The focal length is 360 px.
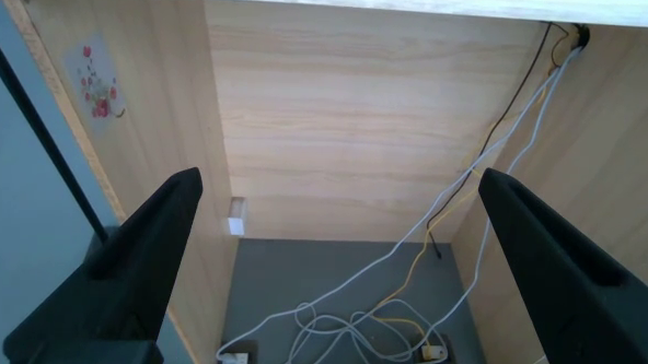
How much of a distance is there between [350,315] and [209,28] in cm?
80.8

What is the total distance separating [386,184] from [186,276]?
23.76 inches

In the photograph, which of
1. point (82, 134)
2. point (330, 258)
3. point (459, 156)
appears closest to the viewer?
point (82, 134)

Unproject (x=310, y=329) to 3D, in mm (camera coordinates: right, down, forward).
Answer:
(-36, 410, 1020)

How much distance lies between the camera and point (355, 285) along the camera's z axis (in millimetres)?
1112

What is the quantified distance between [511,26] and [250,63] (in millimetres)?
534

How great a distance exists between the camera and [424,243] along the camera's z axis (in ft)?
4.022

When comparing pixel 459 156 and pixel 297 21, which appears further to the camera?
pixel 459 156

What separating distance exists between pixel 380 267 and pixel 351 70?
24.58 inches

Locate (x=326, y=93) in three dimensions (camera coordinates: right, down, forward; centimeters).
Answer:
(0.7, -19.6, 84.4)

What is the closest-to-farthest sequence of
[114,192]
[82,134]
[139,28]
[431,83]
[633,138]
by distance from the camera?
1. [82,134]
2. [114,192]
3. [139,28]
4. [633,138]
5. [431,83]

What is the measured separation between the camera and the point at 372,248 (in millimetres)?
1197

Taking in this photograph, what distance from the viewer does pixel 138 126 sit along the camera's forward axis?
438 millimetres

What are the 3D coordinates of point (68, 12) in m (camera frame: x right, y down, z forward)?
(-0.208, -0.138, 0.307)

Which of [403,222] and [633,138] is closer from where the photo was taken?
[633,138]

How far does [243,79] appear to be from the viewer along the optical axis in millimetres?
809

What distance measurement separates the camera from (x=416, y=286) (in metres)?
1.126

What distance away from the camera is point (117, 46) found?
386 mm

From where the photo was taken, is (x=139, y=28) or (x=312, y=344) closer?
(x=139, y=28)

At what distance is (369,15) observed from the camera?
74.1 centimetres

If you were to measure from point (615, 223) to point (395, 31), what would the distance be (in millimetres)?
529

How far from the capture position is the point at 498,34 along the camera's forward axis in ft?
2.539

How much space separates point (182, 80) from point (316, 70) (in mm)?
305
